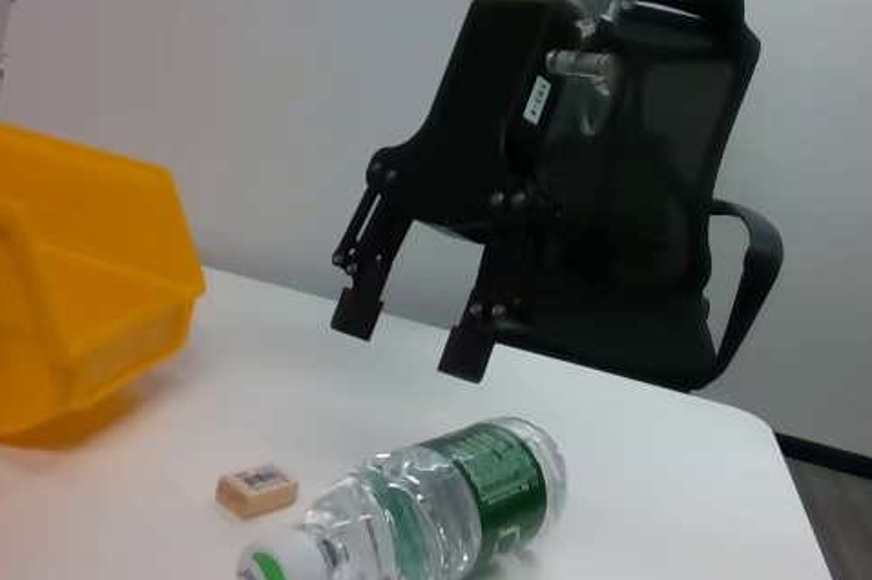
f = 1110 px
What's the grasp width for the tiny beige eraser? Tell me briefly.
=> My estimate is 0.02m.
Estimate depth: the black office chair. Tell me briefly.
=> The depth is 2.22m.
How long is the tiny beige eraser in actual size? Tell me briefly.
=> Best guess, 0.04m.
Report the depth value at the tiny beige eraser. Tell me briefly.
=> 0.50m.
